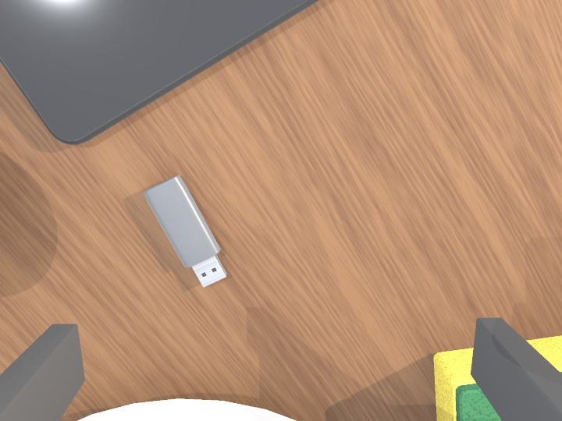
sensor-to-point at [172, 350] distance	0.23 metres
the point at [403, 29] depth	0.20 metres
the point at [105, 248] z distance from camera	0.22 metres
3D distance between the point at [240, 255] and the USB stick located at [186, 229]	0.03 metres
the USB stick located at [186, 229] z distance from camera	0.21 metres
